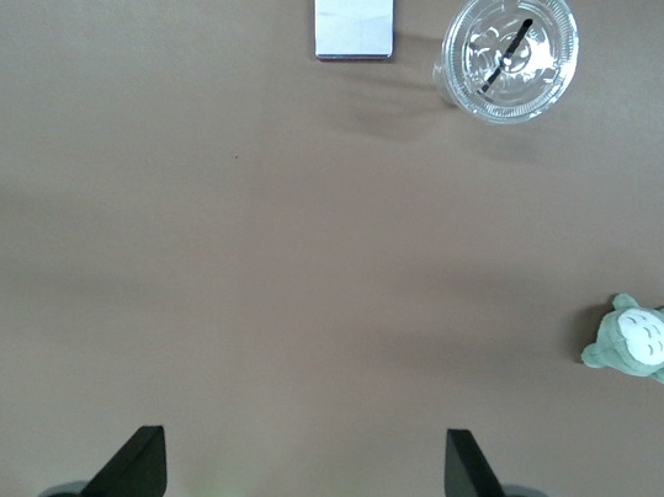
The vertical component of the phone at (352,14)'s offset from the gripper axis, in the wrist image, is 26.6 centimeters up.
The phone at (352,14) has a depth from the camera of 45.1 centimeters.
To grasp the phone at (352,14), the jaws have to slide right.
